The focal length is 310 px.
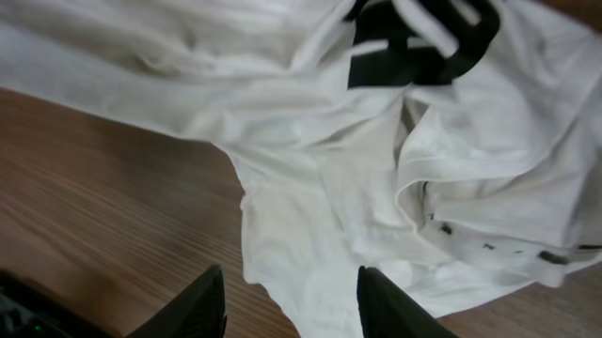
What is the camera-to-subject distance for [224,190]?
0.28m

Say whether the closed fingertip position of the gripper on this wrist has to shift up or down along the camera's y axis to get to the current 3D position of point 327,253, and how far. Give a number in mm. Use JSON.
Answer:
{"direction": "down", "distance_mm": 38}

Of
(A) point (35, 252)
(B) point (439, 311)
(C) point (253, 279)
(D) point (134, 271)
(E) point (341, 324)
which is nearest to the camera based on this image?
(B) point (439, 311)

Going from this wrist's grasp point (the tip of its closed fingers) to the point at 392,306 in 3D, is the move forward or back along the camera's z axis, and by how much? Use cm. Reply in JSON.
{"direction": "back", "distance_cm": 2.8}

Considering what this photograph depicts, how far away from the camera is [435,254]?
0.21 m

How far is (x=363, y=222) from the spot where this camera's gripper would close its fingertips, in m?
0.14

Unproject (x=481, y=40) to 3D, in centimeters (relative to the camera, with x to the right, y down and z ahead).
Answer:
(8.5, -5.9, 14.0)

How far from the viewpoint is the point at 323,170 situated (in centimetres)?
24.3

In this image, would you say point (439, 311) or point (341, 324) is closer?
point (439, 311)

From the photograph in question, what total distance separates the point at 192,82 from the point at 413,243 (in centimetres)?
22.1

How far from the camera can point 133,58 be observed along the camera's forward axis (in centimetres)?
28.0

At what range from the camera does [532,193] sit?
0.20 m

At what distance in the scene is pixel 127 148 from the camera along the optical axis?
0.31 meters

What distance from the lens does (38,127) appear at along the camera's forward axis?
1.167 feet

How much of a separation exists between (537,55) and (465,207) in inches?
3.94

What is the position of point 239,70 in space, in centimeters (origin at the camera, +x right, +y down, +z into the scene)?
(-4.7, -7.9, 24.6)

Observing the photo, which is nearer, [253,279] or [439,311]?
[439,311]

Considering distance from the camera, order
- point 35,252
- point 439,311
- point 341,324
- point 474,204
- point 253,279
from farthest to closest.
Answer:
point 35,252, point 253,279, point 341,324, point 439,311, point 474,204

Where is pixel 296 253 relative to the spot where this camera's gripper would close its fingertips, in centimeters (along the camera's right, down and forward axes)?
(-0.1, 4.2, 17.6)

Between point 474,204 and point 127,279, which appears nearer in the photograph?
point 474,204

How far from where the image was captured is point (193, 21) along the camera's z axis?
0.820ft

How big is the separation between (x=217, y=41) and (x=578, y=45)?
0.781 ft

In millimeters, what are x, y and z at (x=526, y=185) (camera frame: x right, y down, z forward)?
(148, 11, 196)

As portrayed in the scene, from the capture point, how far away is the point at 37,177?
383mm

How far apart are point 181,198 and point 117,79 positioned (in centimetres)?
13.1

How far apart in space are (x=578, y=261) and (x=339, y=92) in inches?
7.43

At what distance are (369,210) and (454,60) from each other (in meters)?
0.12
